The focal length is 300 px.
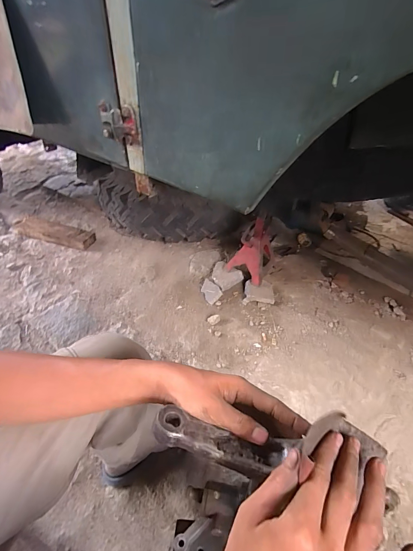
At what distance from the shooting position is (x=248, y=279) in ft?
3.925

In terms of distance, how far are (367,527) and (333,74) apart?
452mm

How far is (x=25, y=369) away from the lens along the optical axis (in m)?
0.326

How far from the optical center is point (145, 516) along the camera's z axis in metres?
0.671

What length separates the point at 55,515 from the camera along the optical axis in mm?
660

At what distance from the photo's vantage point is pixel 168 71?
1.648 ft

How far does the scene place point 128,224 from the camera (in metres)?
1.312

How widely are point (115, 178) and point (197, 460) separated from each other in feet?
3.493

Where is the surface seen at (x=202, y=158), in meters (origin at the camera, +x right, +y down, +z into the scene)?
(-0.008, -0.209, 0.543)

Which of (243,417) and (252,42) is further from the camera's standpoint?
(252,42)

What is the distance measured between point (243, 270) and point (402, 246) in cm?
86.1

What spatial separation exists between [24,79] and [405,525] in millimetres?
1283

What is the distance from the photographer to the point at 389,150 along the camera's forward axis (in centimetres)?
68.7

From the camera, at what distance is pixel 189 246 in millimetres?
1379

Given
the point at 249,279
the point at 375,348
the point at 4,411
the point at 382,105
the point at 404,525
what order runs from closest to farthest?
the point at 4,411 < the point at 382,105 < the point at 404,525 < the point at 375,348 < the point at 249,279

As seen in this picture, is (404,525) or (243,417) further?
(404,525)

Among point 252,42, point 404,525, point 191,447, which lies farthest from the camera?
point 404,525

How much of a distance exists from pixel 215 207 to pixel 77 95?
2.266 ft

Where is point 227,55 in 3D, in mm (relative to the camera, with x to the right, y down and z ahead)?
(31, -325, 448)

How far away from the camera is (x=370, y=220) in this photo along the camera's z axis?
5.441 ft

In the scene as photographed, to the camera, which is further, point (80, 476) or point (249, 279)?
point (249, 279)

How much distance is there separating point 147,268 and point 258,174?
868mm

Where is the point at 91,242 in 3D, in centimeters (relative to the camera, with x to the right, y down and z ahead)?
(-52.1, -14.8, 137.2)
